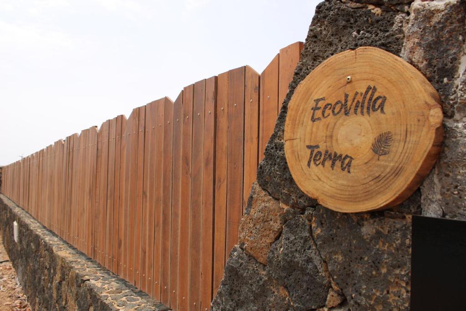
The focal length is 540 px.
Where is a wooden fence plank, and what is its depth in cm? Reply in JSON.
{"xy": [220, 180], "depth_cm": 332.7}
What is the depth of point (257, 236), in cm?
250.2
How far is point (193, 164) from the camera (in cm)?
365.5
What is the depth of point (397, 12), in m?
2.04
